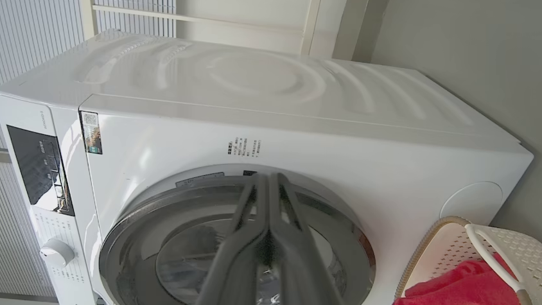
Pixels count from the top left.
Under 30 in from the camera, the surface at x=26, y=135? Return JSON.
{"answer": true}
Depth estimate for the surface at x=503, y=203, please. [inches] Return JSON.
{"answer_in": 23.3}
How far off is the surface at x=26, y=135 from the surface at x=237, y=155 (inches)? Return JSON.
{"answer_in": 12.4}
